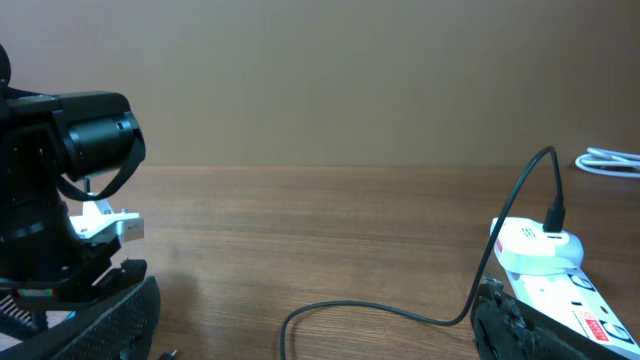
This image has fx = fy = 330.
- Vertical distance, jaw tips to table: 0.185 meters
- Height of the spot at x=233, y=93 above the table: 0.150 meters
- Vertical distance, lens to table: 0.257 meters
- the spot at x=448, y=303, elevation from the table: 0.000 meters
